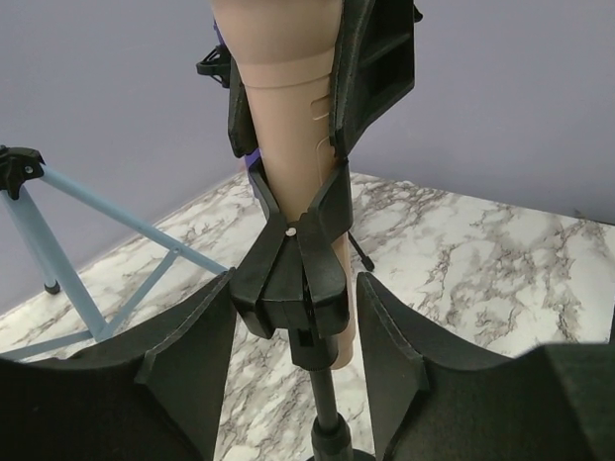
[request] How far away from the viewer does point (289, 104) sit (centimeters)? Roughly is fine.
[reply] The camera is 14 centimeters from point (289, 104).
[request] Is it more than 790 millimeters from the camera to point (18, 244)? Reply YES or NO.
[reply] NO.
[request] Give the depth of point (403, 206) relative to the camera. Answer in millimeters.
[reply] Point (403, 206) sits about 692 millimeters away.
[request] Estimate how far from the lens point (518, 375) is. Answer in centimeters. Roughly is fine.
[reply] 4 centimeters or so.
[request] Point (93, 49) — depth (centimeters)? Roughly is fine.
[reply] Maybe 60 centimeters.
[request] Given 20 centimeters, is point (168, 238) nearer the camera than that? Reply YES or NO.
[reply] NO.
